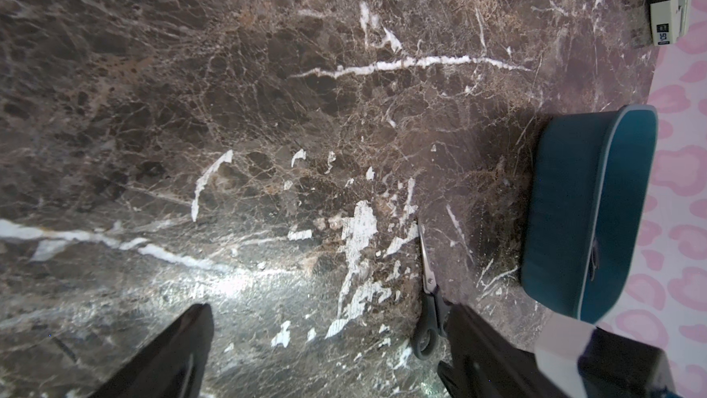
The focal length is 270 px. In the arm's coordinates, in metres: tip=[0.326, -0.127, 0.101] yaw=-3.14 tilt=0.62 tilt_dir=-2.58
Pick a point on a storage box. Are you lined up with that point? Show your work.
Storage box: pixel (570, 209)
Where the gripper would land, going straight down: (256, 232)
Offset right in the picture ≈ 0.320 m
Offset up in the picture ≈ -0.024 m (as if seen from straight overhead; perspective puts the point's pixel above the landing spot)
Picture right, in the arm's axes = (cos(yaw), sin(yaw)) = (cos(-3.14), sin(-3.14)) = (-1.000, -0.002)
Picture up, in the arm's axes = (-sin(yaw), cos(yaw)) = (0.002, -1.000)
Move = offset right × picture right + offset up × picture up = 0.320 × (-1.000, -0.002) + (-0.024) × (0.002, -1.000) = (-0.320, 0.023) m
Goal = tip + move = (0.326, -0.127) + (-0.320, 0.023) = (0.006, -0.104) m
Distance to move = √((-0.320)² + 0.023²) = 0.321 m
Lined up (within 0.02 m)? 0.321 ≥ 0.02, so no
